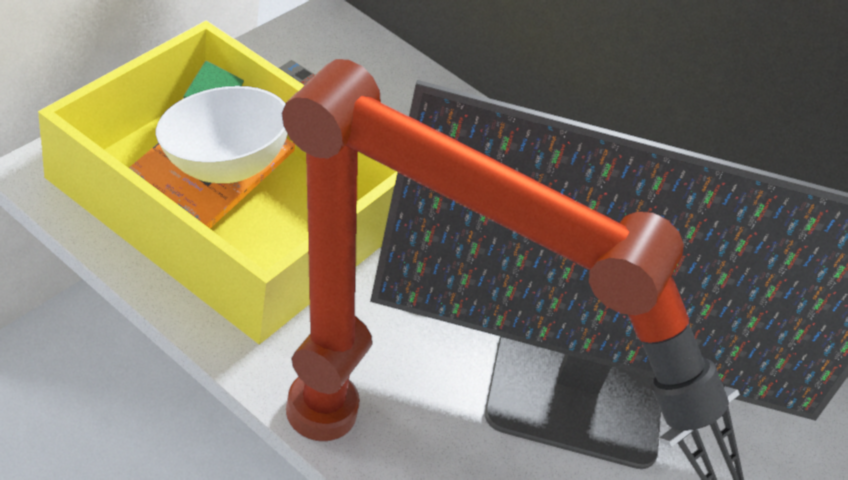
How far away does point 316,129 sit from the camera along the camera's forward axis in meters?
1.066

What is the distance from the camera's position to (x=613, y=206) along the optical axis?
1251 mm

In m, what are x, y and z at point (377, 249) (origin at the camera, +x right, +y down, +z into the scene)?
(-0.064, 0.013, 1.610)

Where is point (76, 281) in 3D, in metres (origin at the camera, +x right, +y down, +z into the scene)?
(-0.663, 0.079, 2.242)

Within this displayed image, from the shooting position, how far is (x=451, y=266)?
136.5 cm

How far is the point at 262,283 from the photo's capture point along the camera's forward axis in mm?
1387

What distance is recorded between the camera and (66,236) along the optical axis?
5.032 ft

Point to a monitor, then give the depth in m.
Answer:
(726, 277), 1.291 m

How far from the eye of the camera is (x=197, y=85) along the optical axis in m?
1.617

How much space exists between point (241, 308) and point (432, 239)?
272mm

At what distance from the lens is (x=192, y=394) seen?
2118mm

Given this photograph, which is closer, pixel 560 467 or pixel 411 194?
pixel 411 194

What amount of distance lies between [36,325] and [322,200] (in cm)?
121.0

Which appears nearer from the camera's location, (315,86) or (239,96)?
(315,86)

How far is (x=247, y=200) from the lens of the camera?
64.10 inches

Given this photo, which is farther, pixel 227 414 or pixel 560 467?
pixel 227 414

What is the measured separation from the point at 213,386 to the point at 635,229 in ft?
1.988

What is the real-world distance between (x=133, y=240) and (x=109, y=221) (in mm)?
45
